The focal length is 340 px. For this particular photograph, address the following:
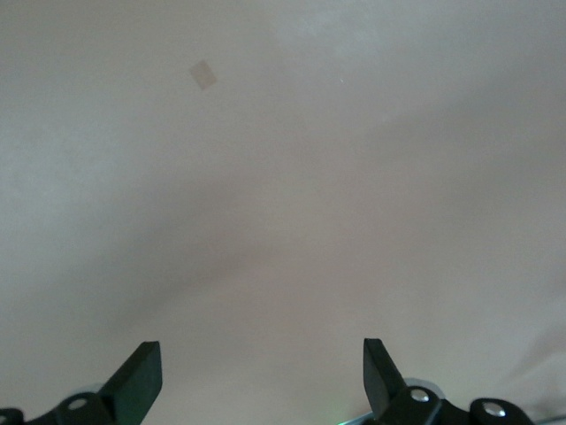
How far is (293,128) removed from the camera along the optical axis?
0.46 metres

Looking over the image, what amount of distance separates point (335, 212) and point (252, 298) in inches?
7.34

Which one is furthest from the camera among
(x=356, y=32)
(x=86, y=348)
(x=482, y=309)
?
(x=482, y=309)

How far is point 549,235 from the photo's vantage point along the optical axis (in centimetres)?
55.1

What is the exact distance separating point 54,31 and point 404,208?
50.2 centimetres

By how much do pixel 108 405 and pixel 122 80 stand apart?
0.41 meters

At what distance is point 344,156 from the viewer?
47.6cm

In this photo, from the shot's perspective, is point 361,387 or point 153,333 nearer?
point 153,333

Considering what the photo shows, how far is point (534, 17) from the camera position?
440 mm

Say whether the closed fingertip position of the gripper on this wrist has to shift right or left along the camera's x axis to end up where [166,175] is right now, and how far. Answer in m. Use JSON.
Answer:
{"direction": "left", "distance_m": 0.150}

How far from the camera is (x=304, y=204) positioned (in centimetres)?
49.3

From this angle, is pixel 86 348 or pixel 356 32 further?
pixel 86 348

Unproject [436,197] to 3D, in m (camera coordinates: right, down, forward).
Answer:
(0.225, -0.028, 0.509)

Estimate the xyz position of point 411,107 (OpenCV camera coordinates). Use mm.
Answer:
(171, -147, 463)

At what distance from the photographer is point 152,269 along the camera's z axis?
50.2 centimetres

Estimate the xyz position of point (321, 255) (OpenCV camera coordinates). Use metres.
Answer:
(0.054, 0.059, 0.522)

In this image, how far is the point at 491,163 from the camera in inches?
19.70

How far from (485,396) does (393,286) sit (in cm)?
33.4

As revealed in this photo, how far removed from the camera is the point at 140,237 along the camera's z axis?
1.590 feet

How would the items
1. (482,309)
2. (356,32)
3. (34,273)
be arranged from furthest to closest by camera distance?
1. (482,309)
2. (34,273)
3. (356,32)

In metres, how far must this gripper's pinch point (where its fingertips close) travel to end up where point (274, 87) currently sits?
0.36

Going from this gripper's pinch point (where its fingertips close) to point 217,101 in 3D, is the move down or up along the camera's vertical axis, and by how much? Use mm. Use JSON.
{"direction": "up", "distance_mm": 209}

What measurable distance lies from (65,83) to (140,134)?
10.0 cm

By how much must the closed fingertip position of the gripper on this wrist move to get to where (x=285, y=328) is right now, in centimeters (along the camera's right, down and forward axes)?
(0.9, 12.1, 39.4)

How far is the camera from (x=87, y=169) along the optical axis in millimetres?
448

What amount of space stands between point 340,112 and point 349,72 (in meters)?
0.05

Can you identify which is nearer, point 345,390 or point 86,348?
point 86,348
